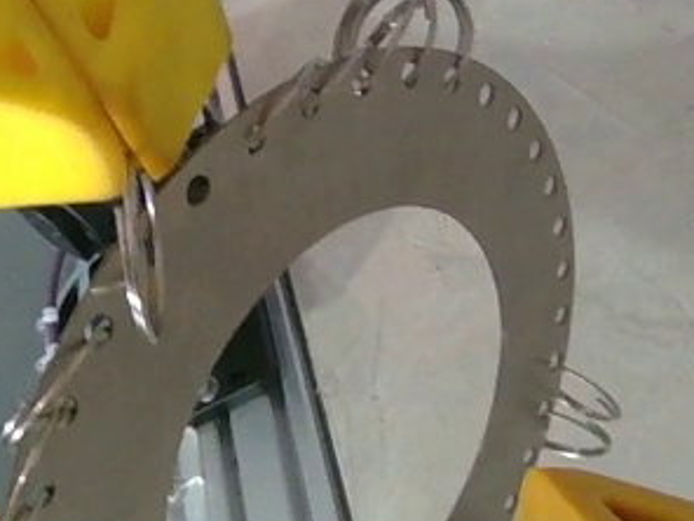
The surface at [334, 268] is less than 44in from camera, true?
Yep

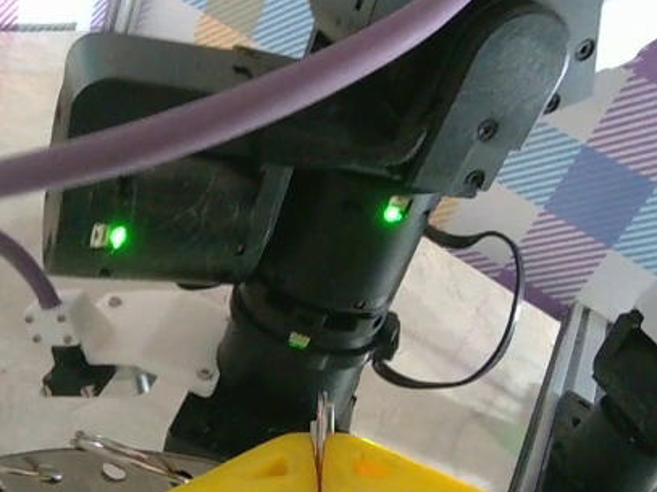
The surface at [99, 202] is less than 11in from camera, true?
Yep

